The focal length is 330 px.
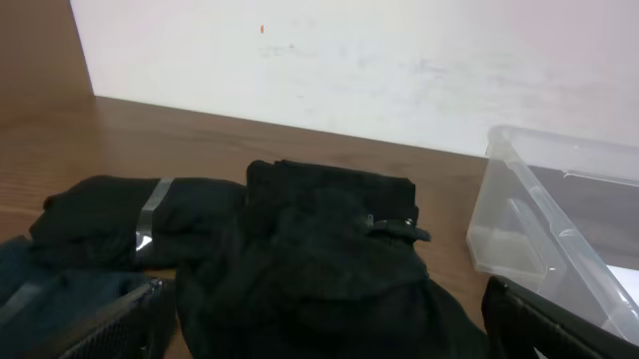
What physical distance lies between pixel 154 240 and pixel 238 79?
0.399m

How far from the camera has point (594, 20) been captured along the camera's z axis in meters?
0.479

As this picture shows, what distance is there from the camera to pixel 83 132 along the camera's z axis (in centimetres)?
51.7

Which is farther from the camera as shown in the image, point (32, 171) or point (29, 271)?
point (32, 171)

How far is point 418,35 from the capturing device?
0.517 meters

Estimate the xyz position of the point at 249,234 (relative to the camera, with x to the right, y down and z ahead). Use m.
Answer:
(-0.062, 0.046, 0.274)

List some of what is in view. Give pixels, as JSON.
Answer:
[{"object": "container", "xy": [559, 200]}]

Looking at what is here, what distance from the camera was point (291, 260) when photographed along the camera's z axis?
0.253m

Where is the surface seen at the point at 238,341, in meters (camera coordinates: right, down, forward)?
(-0.055, 0.106, 0.212)

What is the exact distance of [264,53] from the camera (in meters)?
0.564

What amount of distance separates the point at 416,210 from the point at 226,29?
0.441m

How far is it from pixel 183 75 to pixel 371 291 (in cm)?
54.8

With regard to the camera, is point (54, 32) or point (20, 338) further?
point (54, 32)

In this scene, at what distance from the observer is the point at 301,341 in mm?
213

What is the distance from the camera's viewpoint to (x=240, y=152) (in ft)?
1.690

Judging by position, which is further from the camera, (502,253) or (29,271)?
(502,253)

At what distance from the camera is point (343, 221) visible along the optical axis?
0.300 metres

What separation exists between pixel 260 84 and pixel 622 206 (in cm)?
54.9
